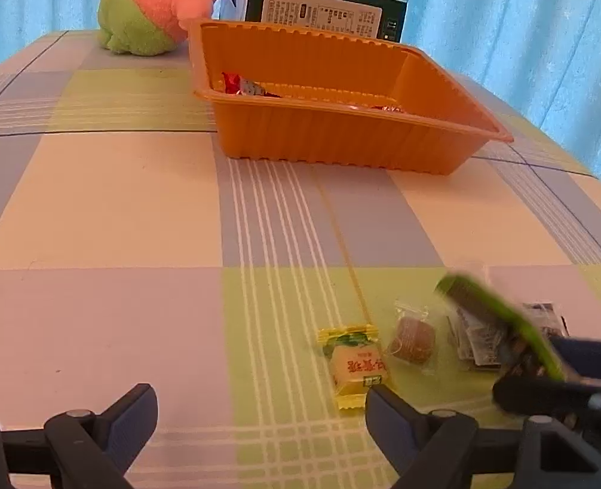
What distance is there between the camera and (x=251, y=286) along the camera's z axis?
9.38 inches

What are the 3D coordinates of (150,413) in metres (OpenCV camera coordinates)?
(-0.044, 0.049, 0.119)

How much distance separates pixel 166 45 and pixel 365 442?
524 millimetres

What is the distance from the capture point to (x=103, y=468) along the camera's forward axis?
66 mm

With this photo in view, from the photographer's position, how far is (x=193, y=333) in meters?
0.205

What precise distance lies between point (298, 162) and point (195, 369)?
0.693 ft

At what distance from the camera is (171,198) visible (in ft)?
0.939

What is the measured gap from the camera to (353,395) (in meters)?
0.189

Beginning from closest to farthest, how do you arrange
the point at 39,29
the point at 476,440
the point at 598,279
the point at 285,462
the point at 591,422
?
the point at 476,440 → the point at 591,422 → the point at 285,462 → the point at 598,279 → the point at 39,29

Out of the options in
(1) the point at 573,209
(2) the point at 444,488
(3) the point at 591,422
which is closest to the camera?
(2) the point at 444,488

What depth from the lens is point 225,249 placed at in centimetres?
25.7

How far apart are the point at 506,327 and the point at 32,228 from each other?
0.261 m

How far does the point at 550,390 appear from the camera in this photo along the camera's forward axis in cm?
14.7

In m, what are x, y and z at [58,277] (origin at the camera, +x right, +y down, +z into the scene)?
(-0.128, 0.016, 0.213)

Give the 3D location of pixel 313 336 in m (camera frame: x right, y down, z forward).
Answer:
(0.007, 0.046, 0.219)

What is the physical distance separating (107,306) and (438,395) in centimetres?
17.0

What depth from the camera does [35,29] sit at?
81.1 centimetres

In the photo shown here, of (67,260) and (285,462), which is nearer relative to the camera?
(285,462)

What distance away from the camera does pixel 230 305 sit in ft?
0.736

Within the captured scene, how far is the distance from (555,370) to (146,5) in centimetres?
55.5

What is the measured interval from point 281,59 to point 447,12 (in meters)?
0.551

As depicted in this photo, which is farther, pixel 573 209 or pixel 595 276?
pixel 573 209

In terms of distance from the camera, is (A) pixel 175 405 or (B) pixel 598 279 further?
(B) pixel 598 279
